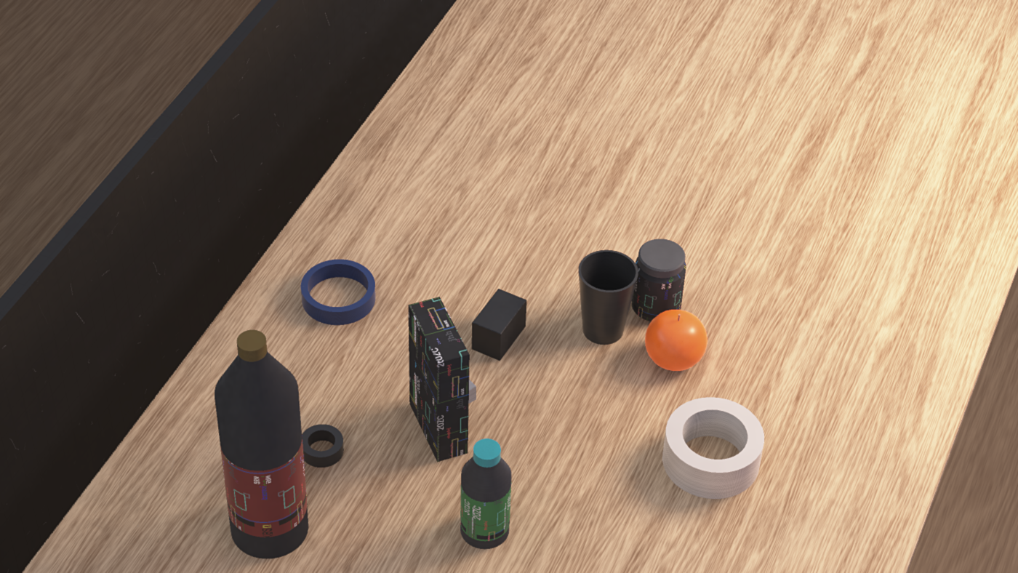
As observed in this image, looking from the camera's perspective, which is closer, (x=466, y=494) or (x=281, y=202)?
(x=466, y=494)

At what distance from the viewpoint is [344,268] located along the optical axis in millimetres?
2507

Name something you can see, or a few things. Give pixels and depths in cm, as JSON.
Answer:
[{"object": "cup", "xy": [606, 294], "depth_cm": 237.0}]

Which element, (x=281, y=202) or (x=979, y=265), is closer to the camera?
(x=979, y=265)

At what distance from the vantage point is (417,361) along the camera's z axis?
227.4 cm

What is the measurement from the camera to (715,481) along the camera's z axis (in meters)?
2.26

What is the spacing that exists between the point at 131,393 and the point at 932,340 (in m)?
1.03

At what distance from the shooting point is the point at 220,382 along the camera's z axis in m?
2.06

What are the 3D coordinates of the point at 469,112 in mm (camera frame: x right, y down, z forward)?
(-55, -243, 2753)

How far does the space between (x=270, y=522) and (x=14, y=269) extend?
5.881 feet

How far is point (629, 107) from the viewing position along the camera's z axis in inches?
109.04

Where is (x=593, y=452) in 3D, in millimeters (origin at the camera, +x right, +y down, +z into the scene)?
(100, 196, 2326)

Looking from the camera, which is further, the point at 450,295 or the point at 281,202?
the point at 281,202

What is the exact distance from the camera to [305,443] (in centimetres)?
229.9

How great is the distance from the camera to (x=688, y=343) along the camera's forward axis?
2.37 m

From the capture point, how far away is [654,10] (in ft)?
9.60

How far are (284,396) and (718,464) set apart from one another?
0.52 m

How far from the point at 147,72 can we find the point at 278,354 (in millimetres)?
1934
